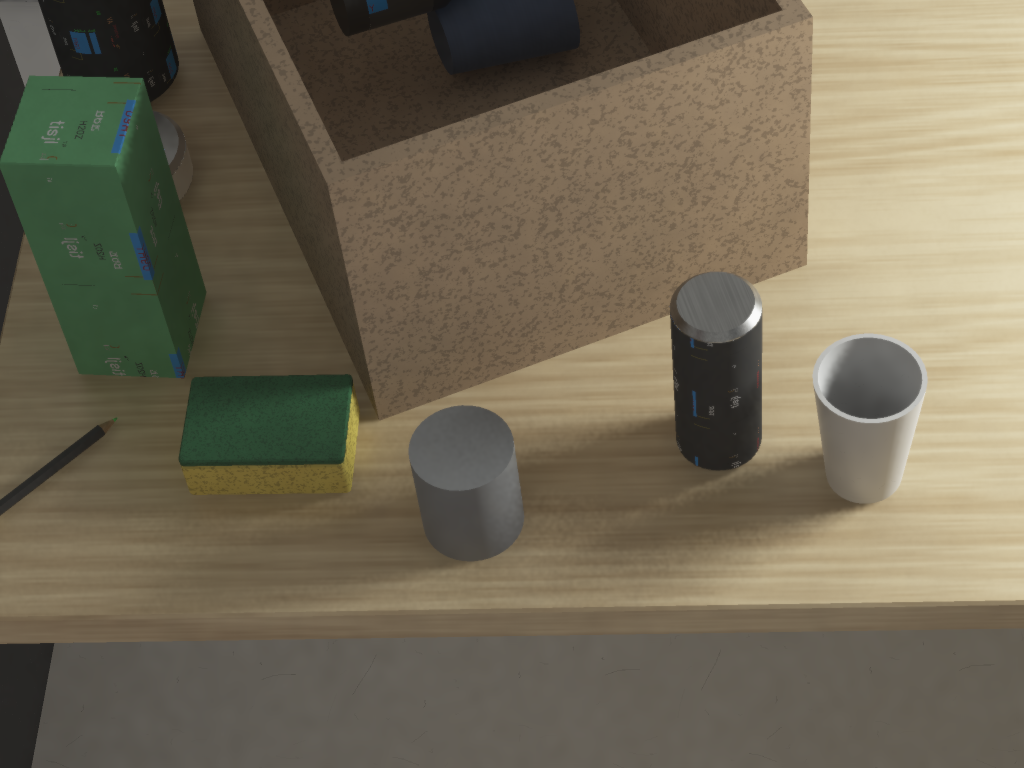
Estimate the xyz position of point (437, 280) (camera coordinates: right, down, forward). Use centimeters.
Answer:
(-4.5, -6.2, 136.1)

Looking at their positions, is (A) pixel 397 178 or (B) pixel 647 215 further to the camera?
(B) pixel 647 215

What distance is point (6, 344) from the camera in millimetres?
1506

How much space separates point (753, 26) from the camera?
4.314 feet

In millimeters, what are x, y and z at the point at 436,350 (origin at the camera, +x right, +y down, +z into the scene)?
(-47, -21, 1409)

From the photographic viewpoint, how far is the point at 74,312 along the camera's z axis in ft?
4.70

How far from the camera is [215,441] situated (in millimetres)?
1393

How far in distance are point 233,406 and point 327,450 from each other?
0.235 feet

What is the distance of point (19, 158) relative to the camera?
1.33m

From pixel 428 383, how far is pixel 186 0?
0.44 metres

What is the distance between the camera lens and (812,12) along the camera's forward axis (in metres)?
1.63

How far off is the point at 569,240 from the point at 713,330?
134mm

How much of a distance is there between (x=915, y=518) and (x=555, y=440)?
0.746ft

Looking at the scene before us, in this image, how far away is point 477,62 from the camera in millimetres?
1584

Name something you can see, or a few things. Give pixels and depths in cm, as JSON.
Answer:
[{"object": "box", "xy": [105, 224], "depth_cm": 135.9}, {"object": "cup", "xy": [867, 392], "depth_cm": 136.0}]

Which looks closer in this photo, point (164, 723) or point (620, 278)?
point (620, 278)

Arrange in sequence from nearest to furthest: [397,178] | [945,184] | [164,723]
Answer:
[397,178]
[945,184]
[164,723]

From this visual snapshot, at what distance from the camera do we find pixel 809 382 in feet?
4.69
